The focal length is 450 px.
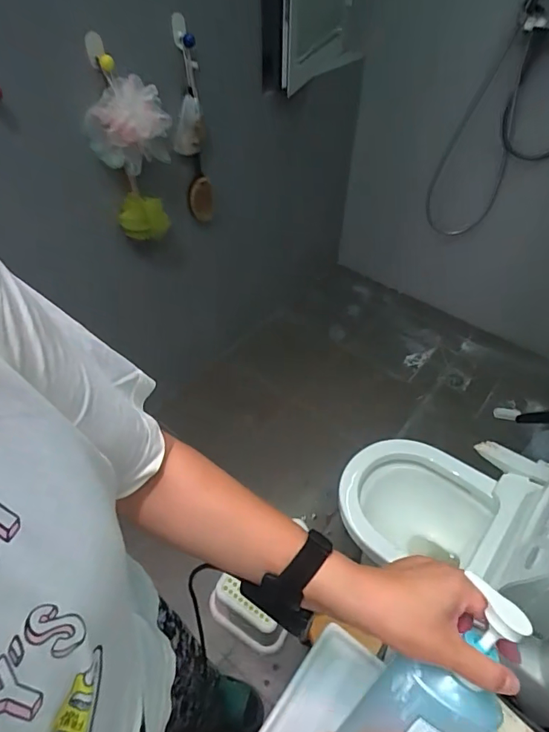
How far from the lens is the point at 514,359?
1.992m

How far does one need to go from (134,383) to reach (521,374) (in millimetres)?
1935

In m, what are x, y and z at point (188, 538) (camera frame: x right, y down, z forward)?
(-0.072, 0.145, 0.384)

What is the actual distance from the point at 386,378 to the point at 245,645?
3.819ft

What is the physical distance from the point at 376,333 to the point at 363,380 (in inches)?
10.77

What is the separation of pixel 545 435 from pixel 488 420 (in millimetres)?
278

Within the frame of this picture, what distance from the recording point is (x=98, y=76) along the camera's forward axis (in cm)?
98.1

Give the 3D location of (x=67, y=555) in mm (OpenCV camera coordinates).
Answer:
(-110, 100, 240)

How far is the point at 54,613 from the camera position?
23.4cm

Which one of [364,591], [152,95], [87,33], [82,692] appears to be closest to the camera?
[82,692]

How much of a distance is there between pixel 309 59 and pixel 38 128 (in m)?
0.935

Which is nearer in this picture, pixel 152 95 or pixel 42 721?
pixel 42 721

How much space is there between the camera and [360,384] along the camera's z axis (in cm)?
196.6

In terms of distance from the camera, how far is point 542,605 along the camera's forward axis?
744 mm

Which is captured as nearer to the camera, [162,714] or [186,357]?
[162,714]

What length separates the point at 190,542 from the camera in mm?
387

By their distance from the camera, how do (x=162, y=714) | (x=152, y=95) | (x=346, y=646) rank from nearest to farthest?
(x=162, y=714)
(x=346, y=646)
(x=152, y=95)

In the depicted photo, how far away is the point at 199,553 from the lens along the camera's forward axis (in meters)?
0.389

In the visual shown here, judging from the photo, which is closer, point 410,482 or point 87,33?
point 87,33

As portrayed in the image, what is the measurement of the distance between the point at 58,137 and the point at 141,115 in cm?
20.1

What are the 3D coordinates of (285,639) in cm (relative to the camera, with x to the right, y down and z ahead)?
(3.1, 76.5, 127.4)

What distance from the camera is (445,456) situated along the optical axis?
3.949 ft

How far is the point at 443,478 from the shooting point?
1.188m
